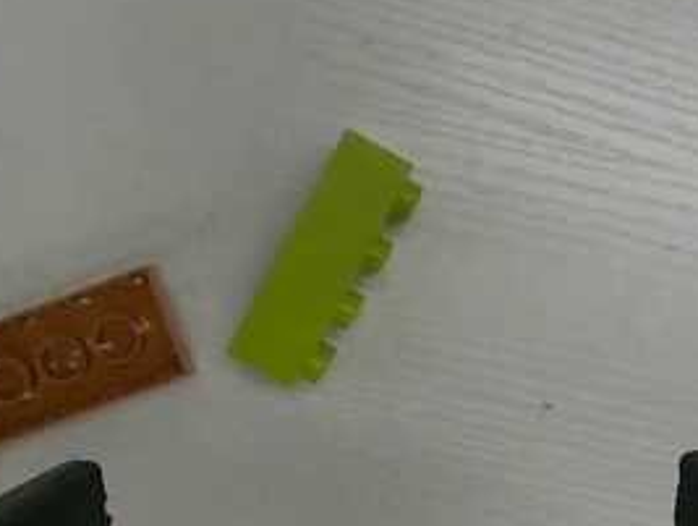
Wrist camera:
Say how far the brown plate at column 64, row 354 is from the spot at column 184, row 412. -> 1.4 inches
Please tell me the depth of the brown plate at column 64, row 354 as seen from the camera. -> 11.2 inches
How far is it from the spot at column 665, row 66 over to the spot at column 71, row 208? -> 6.6 inches
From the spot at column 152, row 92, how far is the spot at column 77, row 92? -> 0.8 inches
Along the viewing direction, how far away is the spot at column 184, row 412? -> 11.4 inches
